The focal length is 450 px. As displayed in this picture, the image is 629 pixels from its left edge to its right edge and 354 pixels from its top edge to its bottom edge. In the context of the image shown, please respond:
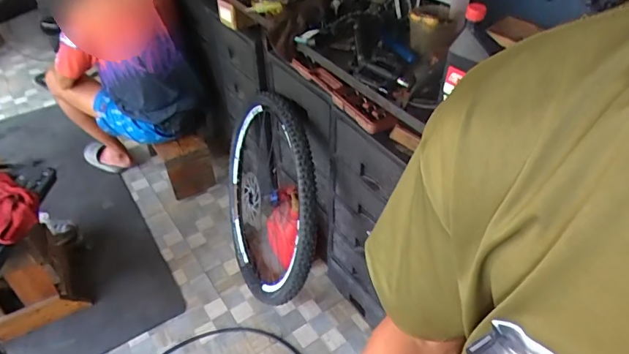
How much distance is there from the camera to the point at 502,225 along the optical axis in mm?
247

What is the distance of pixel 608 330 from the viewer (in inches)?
8.05

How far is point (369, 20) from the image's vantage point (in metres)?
1.086

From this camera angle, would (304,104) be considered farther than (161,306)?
No

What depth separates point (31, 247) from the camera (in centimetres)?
133.5

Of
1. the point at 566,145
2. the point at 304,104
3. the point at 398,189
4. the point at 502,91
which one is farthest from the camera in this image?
the point at 304,104

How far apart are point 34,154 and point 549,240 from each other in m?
2.697

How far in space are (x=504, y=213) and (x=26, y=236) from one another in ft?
4.691

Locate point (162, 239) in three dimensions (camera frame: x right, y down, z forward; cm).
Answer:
(-59.1, 24.3, 175.4)

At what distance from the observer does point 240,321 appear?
1514 mm

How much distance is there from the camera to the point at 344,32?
109.1cm

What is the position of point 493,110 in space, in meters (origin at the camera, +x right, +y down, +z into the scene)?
(0.098, -0.037, 0.247)

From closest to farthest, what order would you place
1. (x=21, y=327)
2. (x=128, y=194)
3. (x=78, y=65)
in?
(x=21, y=327) → (x=78, y=65) → (x=128, y=194)

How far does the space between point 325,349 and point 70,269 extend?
2.987 feet

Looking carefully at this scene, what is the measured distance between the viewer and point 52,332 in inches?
57.49

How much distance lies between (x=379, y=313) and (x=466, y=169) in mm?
1245

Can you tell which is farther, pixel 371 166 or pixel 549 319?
pixel 371 166

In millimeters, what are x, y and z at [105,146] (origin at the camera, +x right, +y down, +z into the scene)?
(-977, -142, 2108)

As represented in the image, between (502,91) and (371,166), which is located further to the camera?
(371,166)

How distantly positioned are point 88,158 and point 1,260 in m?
0.902

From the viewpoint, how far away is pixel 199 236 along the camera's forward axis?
1814 millimetres

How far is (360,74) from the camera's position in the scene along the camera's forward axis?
0.998 meters

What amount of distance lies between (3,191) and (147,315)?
23.17 inches
